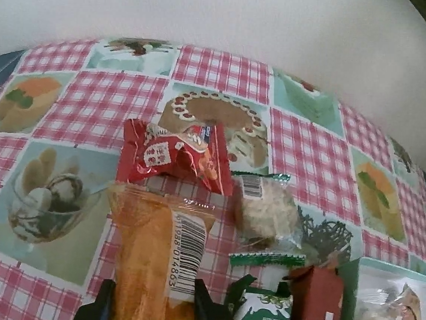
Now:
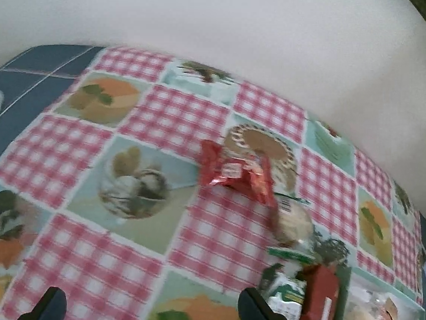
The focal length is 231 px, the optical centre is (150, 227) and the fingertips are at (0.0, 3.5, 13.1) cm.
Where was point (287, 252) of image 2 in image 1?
[262, 256]
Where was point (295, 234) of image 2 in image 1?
[269, 228]
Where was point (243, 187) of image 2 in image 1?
[187, 174]
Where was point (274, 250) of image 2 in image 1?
[241, 257]
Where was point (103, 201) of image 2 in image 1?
[13, 225]
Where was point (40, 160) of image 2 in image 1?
out of view
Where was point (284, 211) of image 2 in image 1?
[251, 197]
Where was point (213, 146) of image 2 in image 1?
[135, 126]
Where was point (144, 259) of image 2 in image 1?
[59, 294]
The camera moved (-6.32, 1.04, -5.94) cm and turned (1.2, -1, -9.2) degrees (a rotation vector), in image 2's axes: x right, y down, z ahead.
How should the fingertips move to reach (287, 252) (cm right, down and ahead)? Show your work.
Same point in image 1: (262, 256)
Lens distortion: significant, but it mostly cancels in the depth
Without the rotation = (262, 256) rotated by (-1.2, 1, 9.2) degrees = (261, 279)
Parallax in y = 279 - 252 = 27 px
Pixels from centre = 279 - 227 = 52 px
Depth = (focal length · move down - pixels from centre · move ahead) / parallax = (231 · 1.04 - 52 · (-5.94)) / 27 = (240.24 - (-308.88)) / 27 = 549.12 / 27 = 20.3 cm
Right of the camera ≈ 13.9 cm
Down from the camera ≈ 2.6 cm
From the fingertips = (right, down, depth) - fingertips = (13.9, 2.6, 20.3) - (0.0, 3.5, 13.1) = (13.9, -0.9, 7.2) cm
Between the fingers? no
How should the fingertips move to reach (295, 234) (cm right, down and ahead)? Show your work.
Same point in image 1: (269, 228)
Lens distortion: too large to triangulate
Depth ≈ 20.3 cm
Right of the camera ≈ 14.8 cm
Down from the camera ≈ 0.7 cm
From the fingertips = (right, down, depth) - fingertips = (14.8, 0.7, 20.3) - (0.0, 3.5, 13.1) = (14.8, -2.8, 7.2) cm
Between the fingers? no
